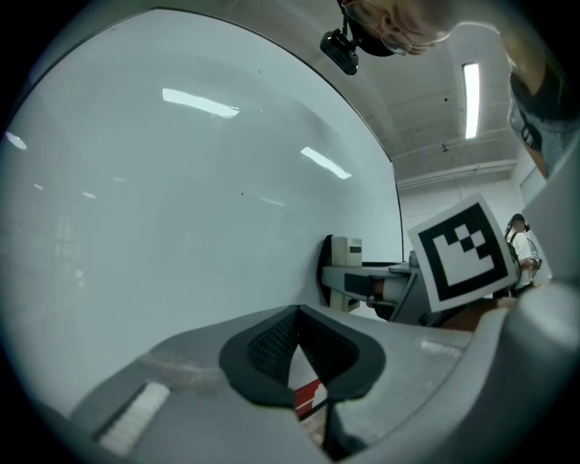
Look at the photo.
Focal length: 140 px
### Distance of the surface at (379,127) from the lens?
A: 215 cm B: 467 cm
A

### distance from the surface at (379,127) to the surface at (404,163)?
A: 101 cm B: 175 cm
A

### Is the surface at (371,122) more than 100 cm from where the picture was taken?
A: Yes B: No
A

